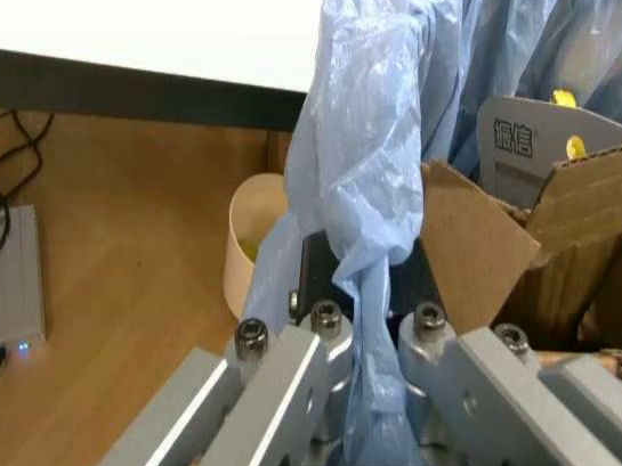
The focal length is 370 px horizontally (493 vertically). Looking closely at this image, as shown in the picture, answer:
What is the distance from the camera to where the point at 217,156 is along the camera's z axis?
1217 mm

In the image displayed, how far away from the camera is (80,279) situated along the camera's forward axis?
0.909m

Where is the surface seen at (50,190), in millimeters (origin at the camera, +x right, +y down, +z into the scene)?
(-677, -83, 977)

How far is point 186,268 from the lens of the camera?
1.014 meters

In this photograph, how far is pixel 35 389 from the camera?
786mm

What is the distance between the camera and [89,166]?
1.043 meters

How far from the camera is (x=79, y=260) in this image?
92.7 centimetres

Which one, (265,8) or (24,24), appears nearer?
(24,24)

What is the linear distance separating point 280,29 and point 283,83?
0.087 meters

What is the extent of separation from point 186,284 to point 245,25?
616 millimetres

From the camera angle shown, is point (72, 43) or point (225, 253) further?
point (225, 253)

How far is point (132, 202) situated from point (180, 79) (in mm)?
677

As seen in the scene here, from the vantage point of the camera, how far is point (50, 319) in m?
0.851

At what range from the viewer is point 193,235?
106.4 centimetres

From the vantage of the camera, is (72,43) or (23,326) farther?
(23,326)

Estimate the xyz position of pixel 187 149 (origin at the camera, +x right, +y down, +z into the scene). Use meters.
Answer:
(-0.391, -0.199, 1.186)

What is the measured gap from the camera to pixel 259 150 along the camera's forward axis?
1.288 metres

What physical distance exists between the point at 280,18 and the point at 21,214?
29.13 inches

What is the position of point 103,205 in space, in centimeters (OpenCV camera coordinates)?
(-55.9, -5.6, 101.0)

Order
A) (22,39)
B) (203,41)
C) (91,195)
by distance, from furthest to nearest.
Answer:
(91,195) > (203,41) > (22,39)

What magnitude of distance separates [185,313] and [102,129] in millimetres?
510

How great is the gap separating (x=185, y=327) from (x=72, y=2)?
63.9 cm

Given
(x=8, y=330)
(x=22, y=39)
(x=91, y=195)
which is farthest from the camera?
(x=91, y=195)
